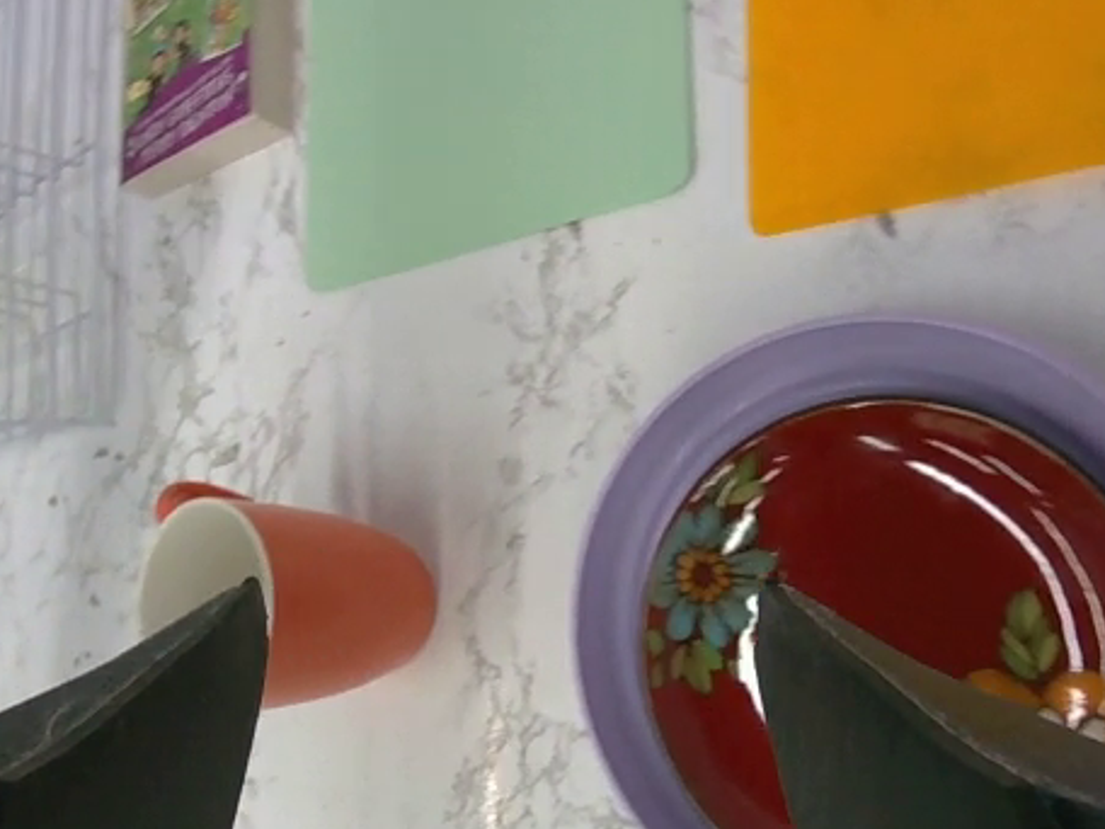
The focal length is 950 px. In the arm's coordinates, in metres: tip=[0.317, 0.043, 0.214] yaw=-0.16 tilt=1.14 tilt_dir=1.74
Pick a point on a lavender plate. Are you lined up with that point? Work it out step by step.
Lavender plate: at (820, 364)
Going straight down, the gripper lands at: (867, 623)
Error right in the image ≈ -0.004 m
Error up in the image ≈ 0.083 m
Image right, in the arm's axes = (cos(yaw), sin(yaw)) = (cos(-0.16), sin(-0.16)) = (0.987, -0.159)
Image up, in the arm's axes = (-sin(yaw), cos(yaw)) = (0.159, 0.987)
Move = error right × image right + error up × image up = -0.004 × (0.987, -0.159) + 0.083 × (0.159, 0.987) = (0.009, 0.083) m
Target = tip + move = (0.317, 0.043) + (0.009, 0.083) = (0.326, 0.126) m
Length of the move = √(0.009² + 0.083²) = 0.083 m
Lined up (within 0.02 m)? 0.083 ≥ 0.02, so no
